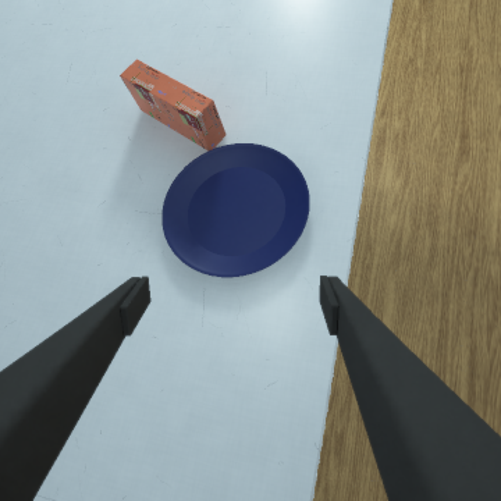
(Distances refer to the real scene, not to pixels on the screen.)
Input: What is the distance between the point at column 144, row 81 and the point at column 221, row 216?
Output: 17.0 cm
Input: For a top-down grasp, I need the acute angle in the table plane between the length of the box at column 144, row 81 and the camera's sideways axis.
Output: 39 deg
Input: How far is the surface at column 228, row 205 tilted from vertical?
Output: 90 deg
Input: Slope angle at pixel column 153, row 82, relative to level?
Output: 0 deg
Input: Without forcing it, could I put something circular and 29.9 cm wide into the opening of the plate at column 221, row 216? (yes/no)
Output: No
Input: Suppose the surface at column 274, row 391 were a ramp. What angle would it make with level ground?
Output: 0 deg
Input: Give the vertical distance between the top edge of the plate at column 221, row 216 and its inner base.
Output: 0.8 cm
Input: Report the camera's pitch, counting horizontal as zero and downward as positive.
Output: 65 deg
